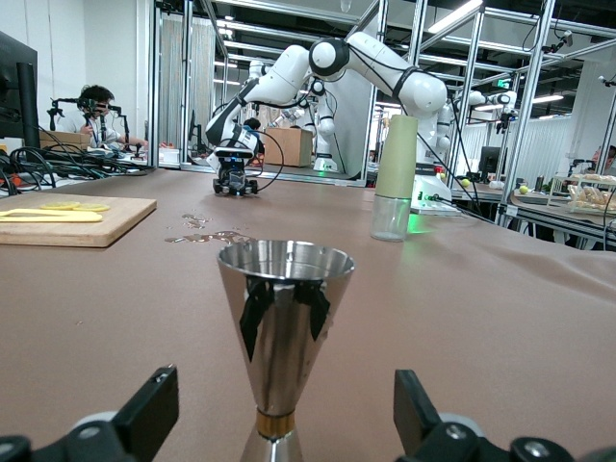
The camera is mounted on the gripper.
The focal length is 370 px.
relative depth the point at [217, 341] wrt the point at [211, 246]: -0.260 meters
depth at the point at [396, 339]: 0.325 meters
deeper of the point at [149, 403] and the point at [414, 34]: the point at [414, 34]
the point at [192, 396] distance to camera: 0.225 meters
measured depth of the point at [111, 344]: 0.271 meters
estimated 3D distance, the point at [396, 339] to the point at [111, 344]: 0.227 meters
